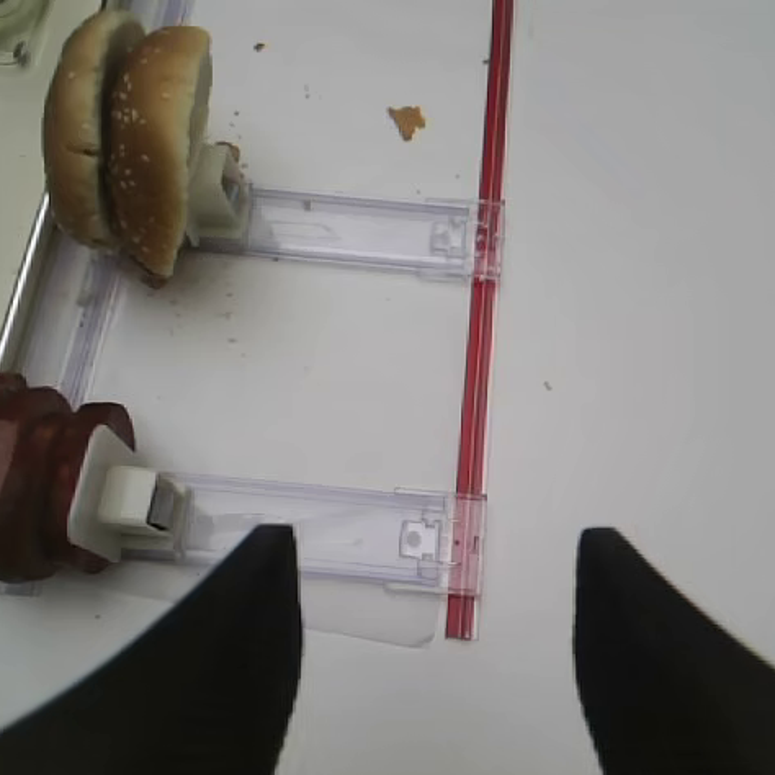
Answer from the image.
The lateral and vertical move bringing the gripper in line with the red strip is 2.6 cm right and 1.4 cm up.
Along where the gripper points, the separation between its tips and the red strip is 27.5 cm.
